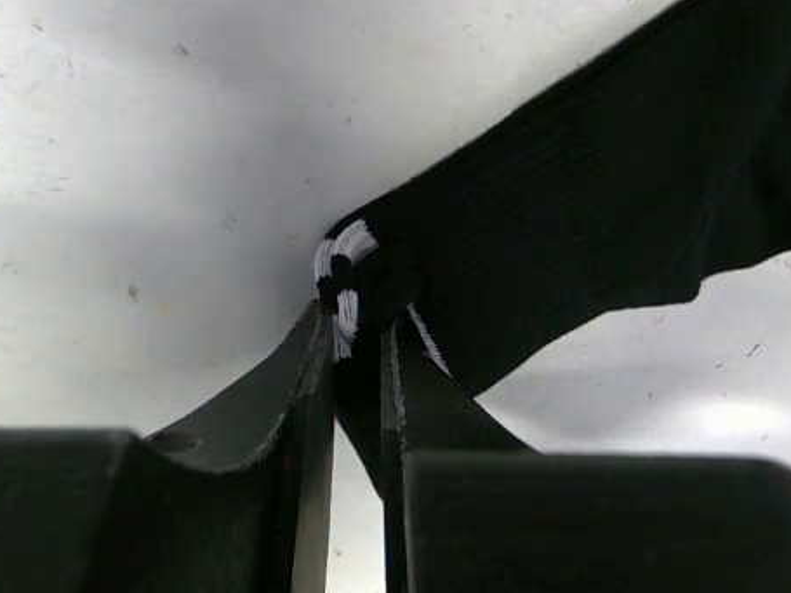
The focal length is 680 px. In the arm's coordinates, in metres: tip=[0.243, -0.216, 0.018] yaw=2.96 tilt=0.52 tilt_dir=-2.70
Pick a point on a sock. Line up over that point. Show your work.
Sock: at (711, 146)
Going straight down, the gripper lands at: (343, 287)
Gap right in the picture ≈ 0.095 m
Gap up in the picture ≈ 0.023 m
Picture right, in the arm's axes = (cos(yaw), sin(yaw)) = (cos(2.96), sin(2.96)) = (-0.984, 0.181)
Picture up, in the arm's axes = (-sin(yaw), cos(yaw)) = (-0.181, -0.984)
Move = gap right * picture right + gap up * picture up = 0.095 * (-0.984, 0.181) + 0.023 * (-0.181, -0.984) = (-0.098, -0.005) m
Goal = tip + move = (0.243, -0.216) + (-0.098, -0.005) = (0.145, -0.221) m
Length of the move = sqrt((-0.098)^2 + (-0.005)^2) = 0.098 m
Already lined up (within 0.02 m)? 0.098 >= 0.02, so no
